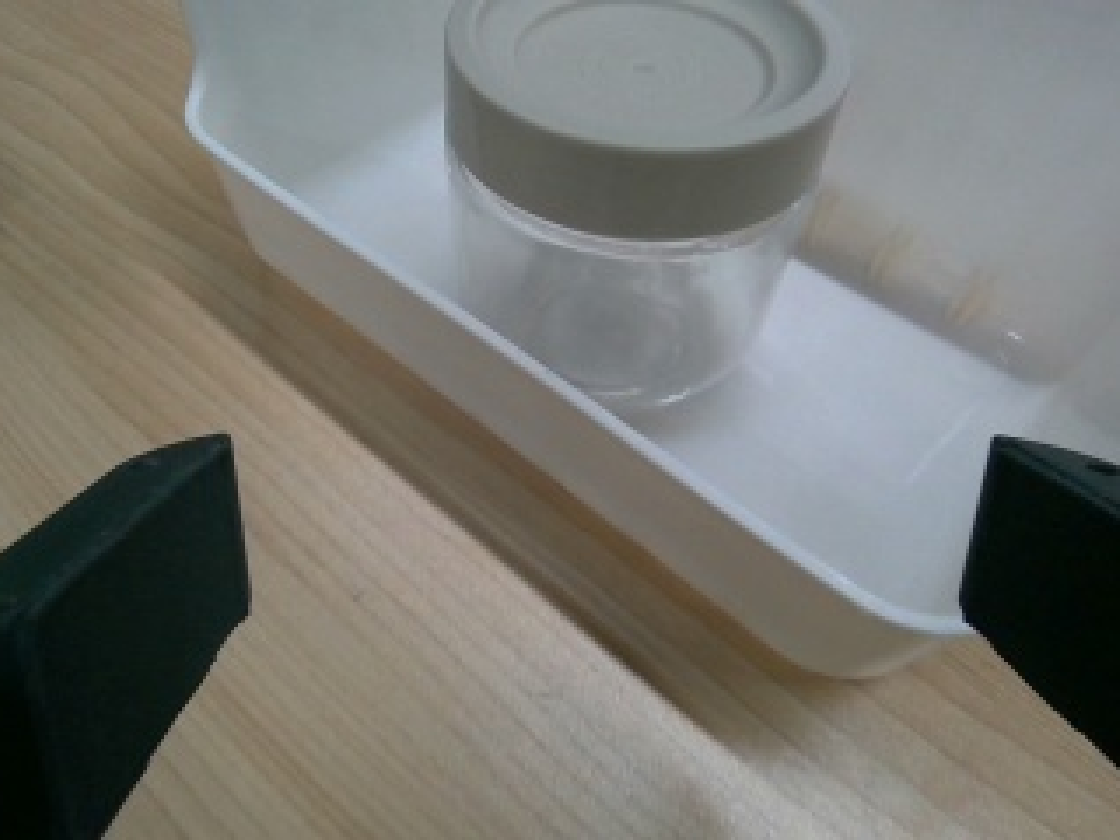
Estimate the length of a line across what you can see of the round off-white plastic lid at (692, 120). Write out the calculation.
Physical span: about 7.0 cm
Edge pixels: (449, 120), (831, 120)
Span in pixels = 831 - 449 = 382 px
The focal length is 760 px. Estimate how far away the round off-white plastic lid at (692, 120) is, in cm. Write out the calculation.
Depth = focal length * physical span / span in pixels = 760 * 7.0 / 382 = 13.9 cm
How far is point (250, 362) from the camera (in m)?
0.215
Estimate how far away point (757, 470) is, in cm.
19.6
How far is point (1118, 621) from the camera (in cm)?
7.3
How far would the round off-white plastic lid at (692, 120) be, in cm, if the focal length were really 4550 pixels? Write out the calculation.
Depth = focal length * physical span / span in pixels = 4550 * 7.0 / 382 = 83.4 cm
